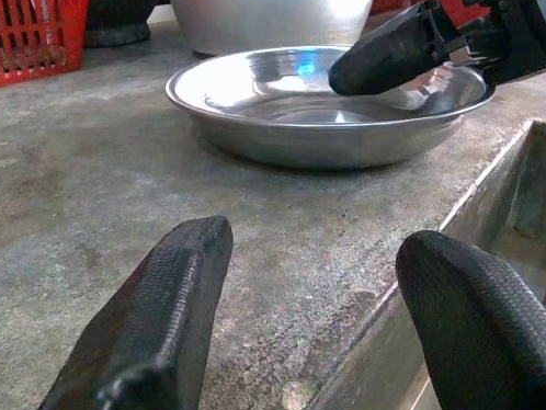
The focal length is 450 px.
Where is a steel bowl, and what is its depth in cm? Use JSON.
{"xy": [265, 105], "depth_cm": 28.3}
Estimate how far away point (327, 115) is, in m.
0.265
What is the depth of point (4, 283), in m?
0.137
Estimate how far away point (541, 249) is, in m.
0.288
